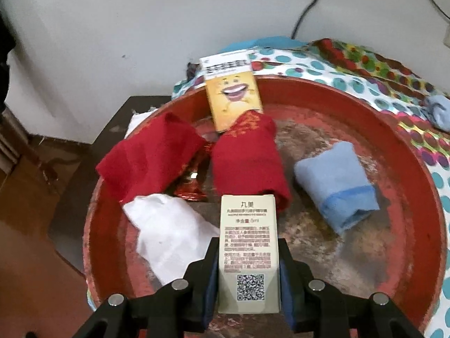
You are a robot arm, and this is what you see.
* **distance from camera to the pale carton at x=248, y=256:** 10 cm
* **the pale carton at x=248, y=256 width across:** 3 cm
